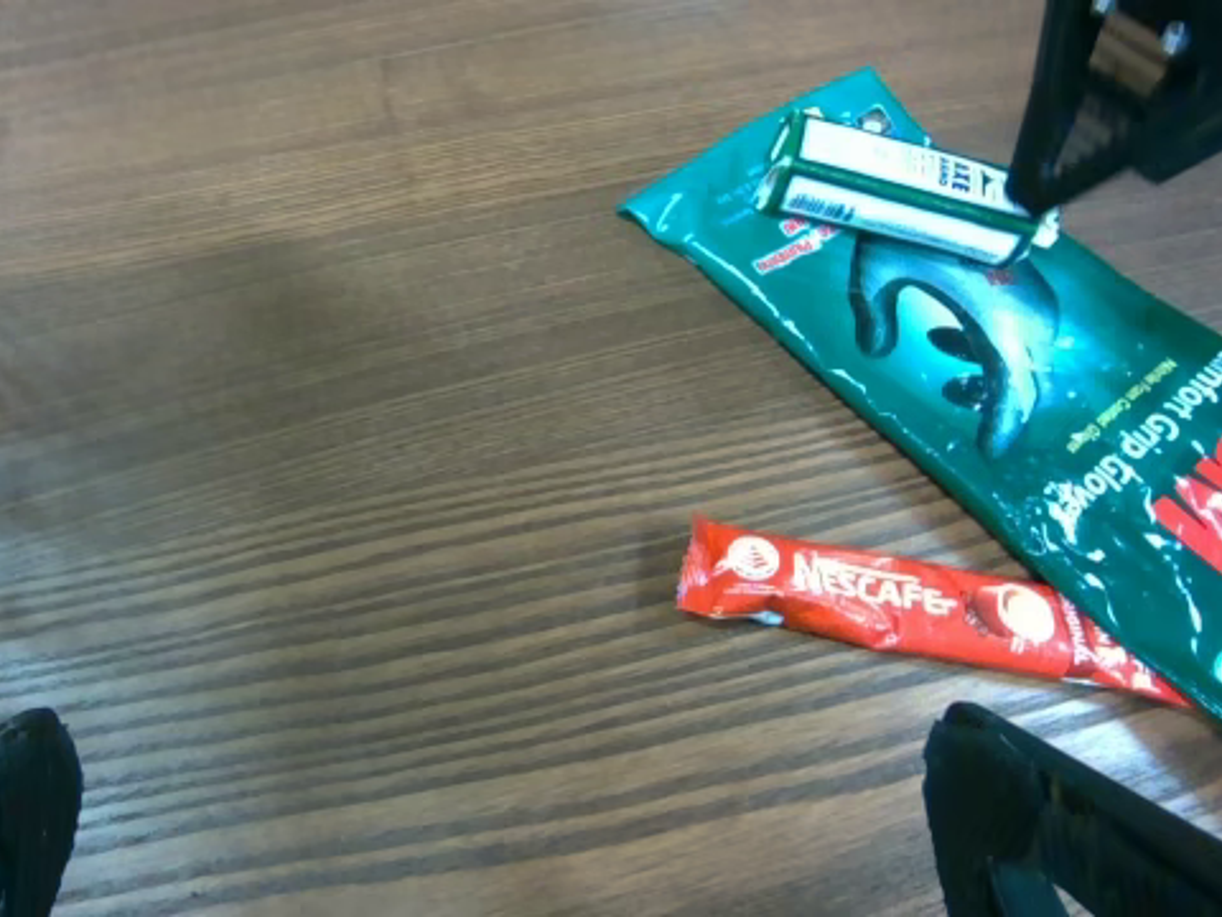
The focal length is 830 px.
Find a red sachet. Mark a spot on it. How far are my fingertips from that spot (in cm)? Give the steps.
Where the fingertips would meet: pixel (499, 753), depth ~ 9.5 cm
Red sachet: pixel (887, 602), depth ~ 24.5 cm
Ahead = object depth - fingertip depth = 24.5 - 9.5 = 15.0 cm
Right of the fingertips ~ 11.4 cm
Down from the fingertips ~ 0.9 cm
Distance = sqrt(ahead**2 + right**2 + down**2) = sqrt(15.0**2 + 11.4**2 + 0.9**2) = 18.9 cm
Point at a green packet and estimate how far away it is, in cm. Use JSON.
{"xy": [1111, 434], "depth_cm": 27.5}
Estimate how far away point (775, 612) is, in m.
0.24
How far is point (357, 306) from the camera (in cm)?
30.5
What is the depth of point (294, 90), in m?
0.36
